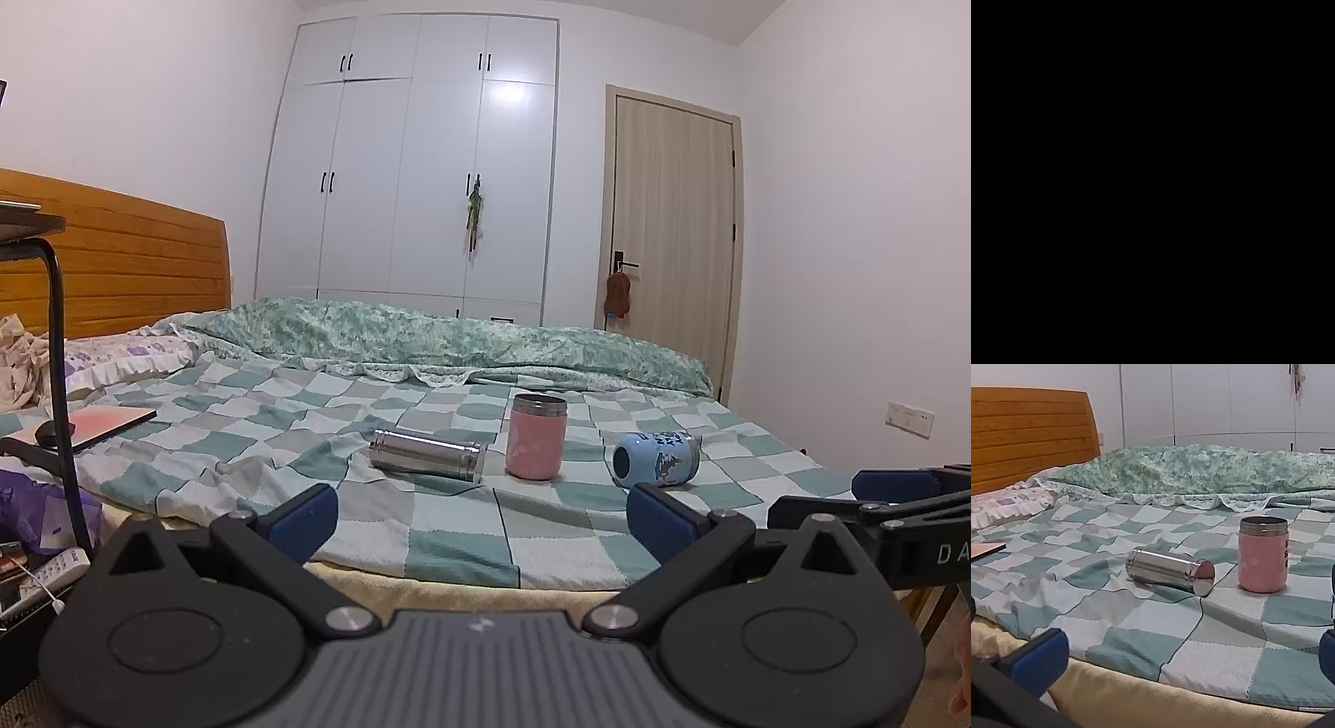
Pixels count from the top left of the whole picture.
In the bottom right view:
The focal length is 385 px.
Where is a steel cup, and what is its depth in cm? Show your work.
Position in the image: (1169, 571)
Edges: (1166, 586), (1173, 555)
Size in the image = √((1173 − 1166)² + (586 − 555)²) = 32 px
True size ≈ 5.4 cm
Distance from the camera = focal length × true size / size in the image = 385 × 5.4 / 32 = 65.0 cm
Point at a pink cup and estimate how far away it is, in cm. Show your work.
Position in the image: (1263, 554)
Edges: (1238, 555), (1288, 555)
Size in the image = 1288 − 1238 = 50 px
True size ≈ 8.1 cm
Distance from the camera = focal length × true size / size in the image = 385 × 8.1 / 50 = 62.4 cm
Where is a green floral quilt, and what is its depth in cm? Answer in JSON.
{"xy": [1272, 473], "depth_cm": 131.3}
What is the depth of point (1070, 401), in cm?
220.1
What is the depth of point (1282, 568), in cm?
61.2
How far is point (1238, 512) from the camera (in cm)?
120.4
